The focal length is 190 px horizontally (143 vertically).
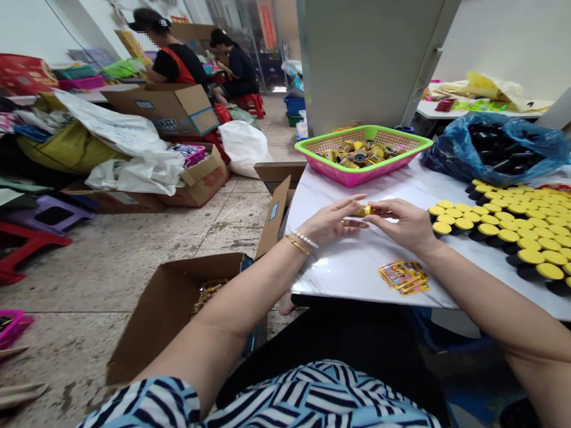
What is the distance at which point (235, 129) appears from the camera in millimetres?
1701

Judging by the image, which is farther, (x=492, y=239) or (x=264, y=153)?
(x=264, y=153)

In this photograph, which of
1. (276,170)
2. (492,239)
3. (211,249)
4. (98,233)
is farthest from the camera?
(98,233)

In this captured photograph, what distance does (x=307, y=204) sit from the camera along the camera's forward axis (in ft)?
1.557

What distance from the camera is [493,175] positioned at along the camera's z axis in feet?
1.204

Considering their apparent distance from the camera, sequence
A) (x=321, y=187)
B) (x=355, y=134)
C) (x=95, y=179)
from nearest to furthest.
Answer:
(x=321, y=187) → (x=355, y=134) → (x=95, y=179)

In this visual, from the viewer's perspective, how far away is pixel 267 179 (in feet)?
3.644

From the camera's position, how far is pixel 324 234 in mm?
329

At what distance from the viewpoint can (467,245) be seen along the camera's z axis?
0.327 m

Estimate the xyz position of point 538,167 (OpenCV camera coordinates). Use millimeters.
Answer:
(595, -146, 346)

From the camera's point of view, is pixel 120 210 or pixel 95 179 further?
pixel 120 210

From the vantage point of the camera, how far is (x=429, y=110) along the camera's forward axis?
0.911 meters

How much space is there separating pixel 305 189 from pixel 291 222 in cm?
14.5

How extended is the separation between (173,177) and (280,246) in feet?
4.088

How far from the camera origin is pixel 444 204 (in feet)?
1.192

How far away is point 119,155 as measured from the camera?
1.462 metres

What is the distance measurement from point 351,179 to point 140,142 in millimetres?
1459

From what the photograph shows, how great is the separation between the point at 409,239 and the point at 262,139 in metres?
1.737

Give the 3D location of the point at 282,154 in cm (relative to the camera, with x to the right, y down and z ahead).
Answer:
(-2.1, -83.8, 205.5)

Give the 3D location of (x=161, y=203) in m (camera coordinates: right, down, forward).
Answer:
(-0.881, -0.106, 1.613)

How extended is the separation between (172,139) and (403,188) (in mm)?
1885

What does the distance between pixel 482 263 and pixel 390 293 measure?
0.204 m
